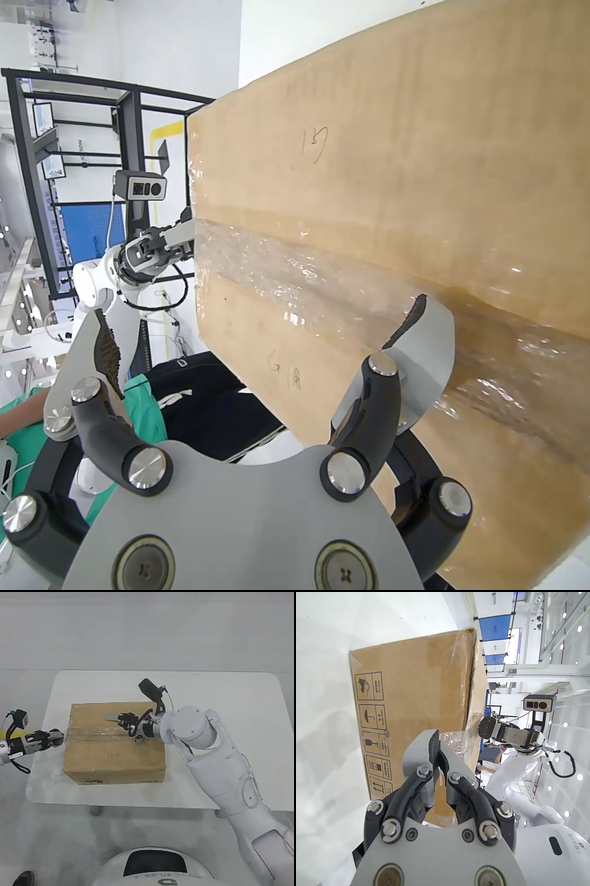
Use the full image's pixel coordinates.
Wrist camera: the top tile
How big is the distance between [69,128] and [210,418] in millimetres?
4374

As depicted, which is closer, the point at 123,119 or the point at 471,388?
the point at 471,388

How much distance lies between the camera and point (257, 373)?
0.233 m

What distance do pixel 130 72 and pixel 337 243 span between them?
4.132 metres

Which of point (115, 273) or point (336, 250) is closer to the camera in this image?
point (336, 250)

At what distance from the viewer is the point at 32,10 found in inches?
102.98

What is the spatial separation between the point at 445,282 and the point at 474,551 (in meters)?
0.121

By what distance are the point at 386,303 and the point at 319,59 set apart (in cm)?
11.7

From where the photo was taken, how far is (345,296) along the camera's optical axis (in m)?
0.148

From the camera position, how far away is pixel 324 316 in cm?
16.4

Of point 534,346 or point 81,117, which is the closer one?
point 534,346

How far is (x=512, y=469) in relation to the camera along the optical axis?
0.105 meters

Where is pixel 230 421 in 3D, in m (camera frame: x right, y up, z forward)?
(-0.196, -0.373, 0.774)

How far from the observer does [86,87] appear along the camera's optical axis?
3.042ft

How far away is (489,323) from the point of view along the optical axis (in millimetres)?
101

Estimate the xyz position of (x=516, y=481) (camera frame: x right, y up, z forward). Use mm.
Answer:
(83, -70, 105)

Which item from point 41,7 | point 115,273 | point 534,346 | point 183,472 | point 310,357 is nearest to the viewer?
point 183,472

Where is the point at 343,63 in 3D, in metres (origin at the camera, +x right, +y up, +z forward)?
(0.021, 0.100, 0.113)

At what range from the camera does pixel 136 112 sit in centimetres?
92.8

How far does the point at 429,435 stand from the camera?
127mm

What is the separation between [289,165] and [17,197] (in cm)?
620.3

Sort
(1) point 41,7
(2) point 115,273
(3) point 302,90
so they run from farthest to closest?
1. (1) point 41,7
2. (2) point 115,273
3. (3) point 302,90

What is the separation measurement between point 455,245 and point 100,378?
128mm
